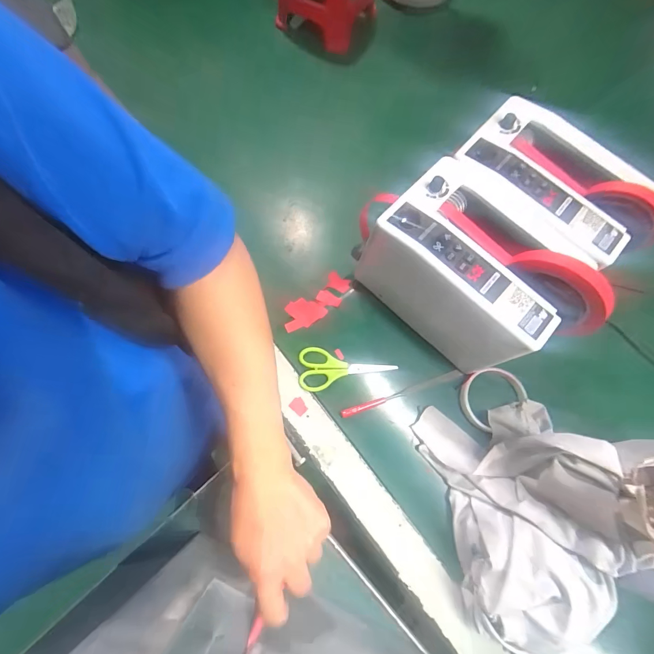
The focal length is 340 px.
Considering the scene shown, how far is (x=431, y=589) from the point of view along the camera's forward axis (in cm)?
38.8

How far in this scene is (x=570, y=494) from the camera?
0.343m

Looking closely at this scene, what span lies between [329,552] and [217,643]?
14.2 cm

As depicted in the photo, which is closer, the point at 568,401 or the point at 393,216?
the point at 393,216

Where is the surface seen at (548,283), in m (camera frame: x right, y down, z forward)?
(0.227, -0.045, 0.353)

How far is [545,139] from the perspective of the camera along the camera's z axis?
0.420 m

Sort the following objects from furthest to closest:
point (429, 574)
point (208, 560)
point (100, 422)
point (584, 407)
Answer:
point (584, 407), point (429, 574), point (208, 560), point (100, 422)

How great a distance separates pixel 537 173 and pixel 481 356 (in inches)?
8.62

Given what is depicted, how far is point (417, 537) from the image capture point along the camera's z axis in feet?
1.320

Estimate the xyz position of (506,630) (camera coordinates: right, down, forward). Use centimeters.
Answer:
(17.5, 29.6, 33.6)

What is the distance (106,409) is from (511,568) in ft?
1.303

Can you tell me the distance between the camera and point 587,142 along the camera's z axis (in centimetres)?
43.5

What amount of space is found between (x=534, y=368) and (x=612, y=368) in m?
0.093

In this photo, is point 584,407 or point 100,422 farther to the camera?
point 584,407

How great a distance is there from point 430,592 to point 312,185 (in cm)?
145.5

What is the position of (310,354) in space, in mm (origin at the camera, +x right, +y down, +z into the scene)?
(-22, 37, 459)

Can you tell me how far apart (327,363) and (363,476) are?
0.145 m

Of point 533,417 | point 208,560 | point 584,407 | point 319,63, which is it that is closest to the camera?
point 208,560

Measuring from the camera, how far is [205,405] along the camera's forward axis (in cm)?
43.4

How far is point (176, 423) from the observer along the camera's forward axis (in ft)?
1.180

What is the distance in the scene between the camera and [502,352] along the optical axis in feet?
1.228

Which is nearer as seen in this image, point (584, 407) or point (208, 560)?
point (208, 560)

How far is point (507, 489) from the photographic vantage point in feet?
1.326
